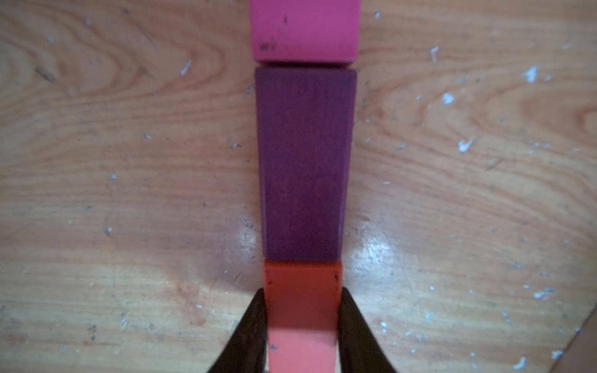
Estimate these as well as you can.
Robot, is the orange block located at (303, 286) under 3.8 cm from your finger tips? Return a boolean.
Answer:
true
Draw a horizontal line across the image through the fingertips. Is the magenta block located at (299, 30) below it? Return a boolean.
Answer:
false
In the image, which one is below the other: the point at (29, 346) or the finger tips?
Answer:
the point at (29, 346)
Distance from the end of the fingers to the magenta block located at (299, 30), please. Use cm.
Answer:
approximately 9.6 cm
